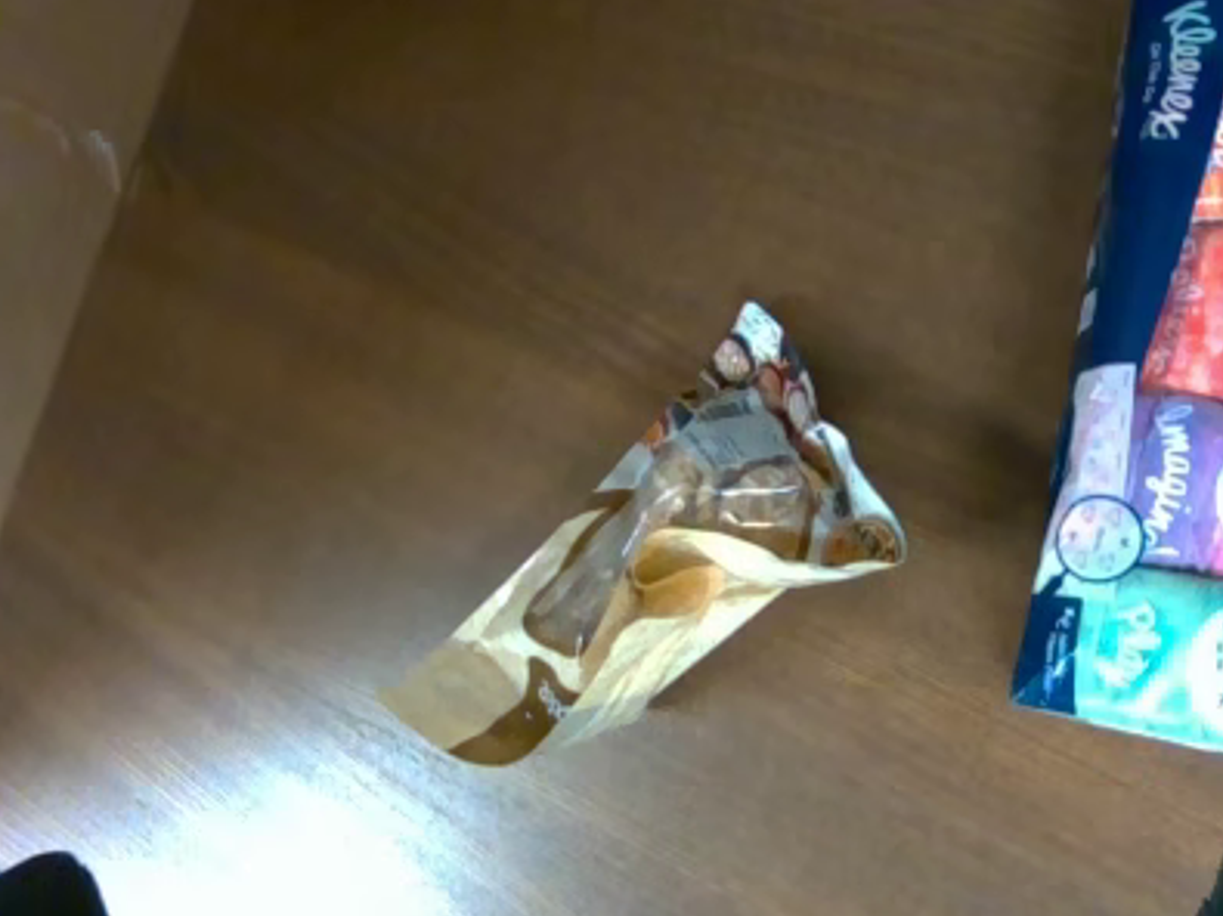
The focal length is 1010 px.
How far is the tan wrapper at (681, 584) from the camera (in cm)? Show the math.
Actual size: about 16.9 cm
Edge pixels: (519, 758), (830, 425)
Size in the image = sqrt((830 - 519)^2 + (758 - 425)^2) = 456 px
Depth = focal length * actual size / size in the image = 1010 * 16.9 / 456 = 37.4 cm
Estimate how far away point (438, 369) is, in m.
0.470
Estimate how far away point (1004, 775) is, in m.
0.376
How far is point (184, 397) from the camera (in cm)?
52.2
